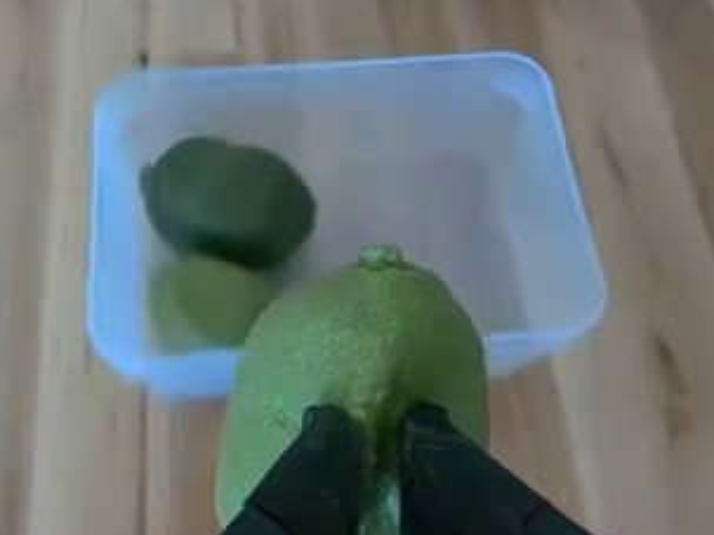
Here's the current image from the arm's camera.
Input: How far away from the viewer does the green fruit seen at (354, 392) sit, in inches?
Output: 4.3 inches, roughly.
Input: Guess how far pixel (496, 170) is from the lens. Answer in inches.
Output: 14.8 inches.
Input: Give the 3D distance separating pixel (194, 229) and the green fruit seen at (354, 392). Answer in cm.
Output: Straight line: 20.4 centimeters.
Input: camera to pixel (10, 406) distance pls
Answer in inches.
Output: 12.1 inches.
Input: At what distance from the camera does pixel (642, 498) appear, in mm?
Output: Somewhere near 314 millimeters.
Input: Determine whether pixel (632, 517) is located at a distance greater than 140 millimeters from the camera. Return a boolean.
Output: true
